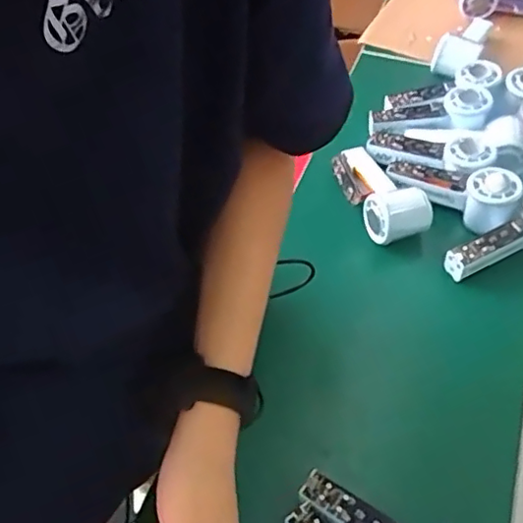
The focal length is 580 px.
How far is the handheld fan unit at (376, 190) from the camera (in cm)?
69.3
